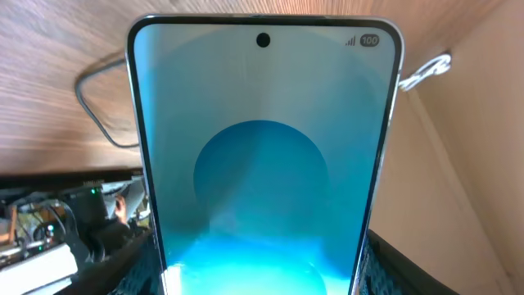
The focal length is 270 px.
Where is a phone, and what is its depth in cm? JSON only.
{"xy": [264, 89], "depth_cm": 7.0}
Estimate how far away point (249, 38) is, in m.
0.066
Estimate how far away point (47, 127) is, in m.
0.266
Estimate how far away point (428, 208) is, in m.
0.802
